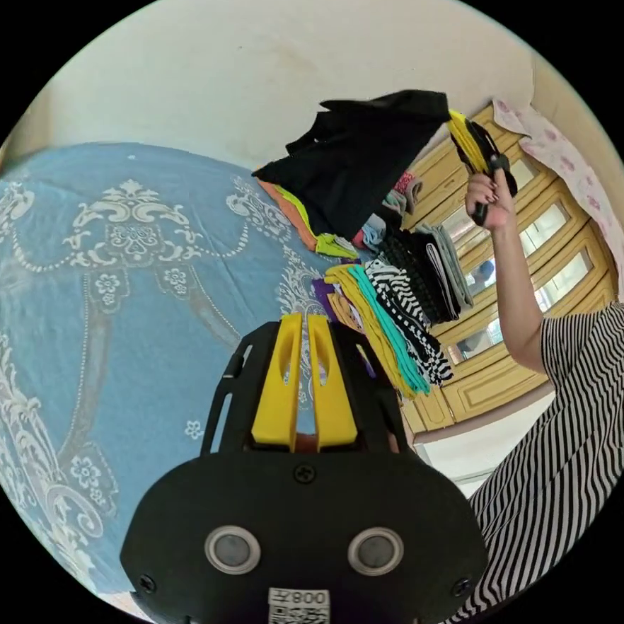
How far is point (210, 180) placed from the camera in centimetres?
52.2

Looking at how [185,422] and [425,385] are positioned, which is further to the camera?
[425,385]

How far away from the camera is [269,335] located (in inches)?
3.94

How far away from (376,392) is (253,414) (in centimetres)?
4.9

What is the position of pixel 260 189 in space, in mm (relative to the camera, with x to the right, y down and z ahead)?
(-205, -504, 711)

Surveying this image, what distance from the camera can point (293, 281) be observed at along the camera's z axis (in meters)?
0.53

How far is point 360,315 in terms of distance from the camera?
51.8 cm

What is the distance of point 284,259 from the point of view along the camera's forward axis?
55.5 cm

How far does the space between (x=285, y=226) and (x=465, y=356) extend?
65.33 inches

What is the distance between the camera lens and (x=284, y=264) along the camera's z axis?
1.768 ft

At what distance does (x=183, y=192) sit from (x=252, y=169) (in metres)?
0.51

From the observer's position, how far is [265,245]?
0.53 metres

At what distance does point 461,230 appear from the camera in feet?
3.83

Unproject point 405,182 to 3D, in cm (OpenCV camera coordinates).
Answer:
(49.7, -68.6, 86.2)

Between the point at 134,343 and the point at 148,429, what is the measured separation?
12.6 centimetres

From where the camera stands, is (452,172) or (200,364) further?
(452,172)

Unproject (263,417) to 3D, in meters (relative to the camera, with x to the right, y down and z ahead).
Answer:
(-0.017, 0.038, 0.064)

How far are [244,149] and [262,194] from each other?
12.16 inches

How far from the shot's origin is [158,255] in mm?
306

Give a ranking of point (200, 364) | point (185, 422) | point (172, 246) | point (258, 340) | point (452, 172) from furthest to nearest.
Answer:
point (452, 172) → point (172, 246) → point (200, 364) → point (185, 422) → point (258, 340)

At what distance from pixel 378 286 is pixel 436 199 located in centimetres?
139.7

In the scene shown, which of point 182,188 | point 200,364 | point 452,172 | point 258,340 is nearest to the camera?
point 258,340
